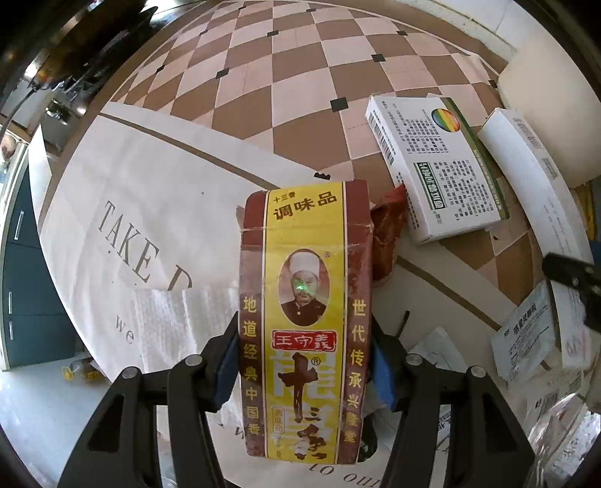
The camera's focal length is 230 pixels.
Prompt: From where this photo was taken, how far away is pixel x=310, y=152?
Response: About 0.145 meters from the camera.

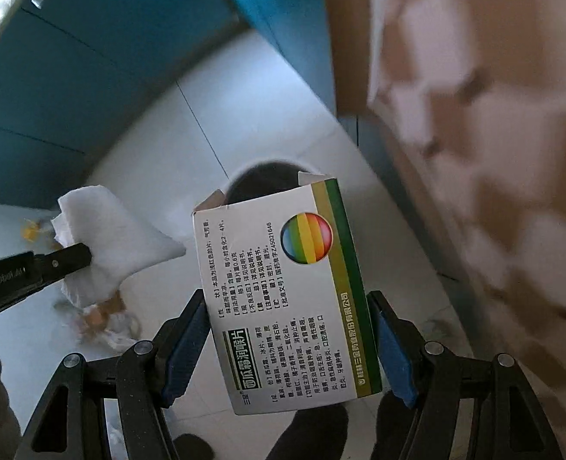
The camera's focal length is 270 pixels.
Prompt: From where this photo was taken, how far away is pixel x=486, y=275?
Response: About 0.164 meters from the camera.

